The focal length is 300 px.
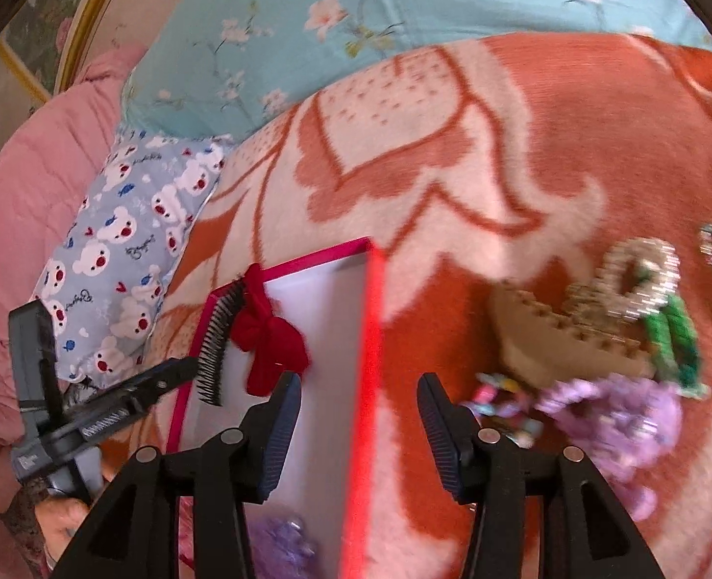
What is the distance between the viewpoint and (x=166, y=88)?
1.356ft

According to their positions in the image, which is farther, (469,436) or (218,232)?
(218,232)

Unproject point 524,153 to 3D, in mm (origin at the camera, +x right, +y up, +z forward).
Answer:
(155, 127, 228)

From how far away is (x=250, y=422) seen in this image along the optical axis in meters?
0.083

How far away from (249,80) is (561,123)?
453 mm

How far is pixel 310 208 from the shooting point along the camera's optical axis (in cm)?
33.8

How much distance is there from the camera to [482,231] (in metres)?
0.225

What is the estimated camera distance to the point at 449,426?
0.080 meters

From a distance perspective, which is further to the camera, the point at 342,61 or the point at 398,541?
the point at 342,61

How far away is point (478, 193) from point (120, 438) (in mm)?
599

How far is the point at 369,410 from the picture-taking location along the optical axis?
167 millimetres

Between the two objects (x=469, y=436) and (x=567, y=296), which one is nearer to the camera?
(x=469, y=436)

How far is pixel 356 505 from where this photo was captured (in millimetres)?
129

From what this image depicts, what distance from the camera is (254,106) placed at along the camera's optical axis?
43.8 centimetres

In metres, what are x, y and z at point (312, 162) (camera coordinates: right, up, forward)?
(-0.057, 0.168, 0.372)

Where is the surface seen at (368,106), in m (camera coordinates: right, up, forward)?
(0.016, 0.238, 0.341)

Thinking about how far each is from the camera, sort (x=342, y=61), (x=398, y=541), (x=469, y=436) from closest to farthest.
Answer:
(x=469, y=436)
(x=398, y=541)
(x=342, y=61)

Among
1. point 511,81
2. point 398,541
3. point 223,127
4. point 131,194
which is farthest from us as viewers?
point 223,127

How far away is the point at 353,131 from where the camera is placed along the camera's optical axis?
0.353 meters

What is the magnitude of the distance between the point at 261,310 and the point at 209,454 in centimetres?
20.2

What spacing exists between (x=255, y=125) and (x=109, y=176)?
301 millimetres

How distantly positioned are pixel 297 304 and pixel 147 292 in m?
0.335

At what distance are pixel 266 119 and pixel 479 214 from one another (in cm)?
41.8
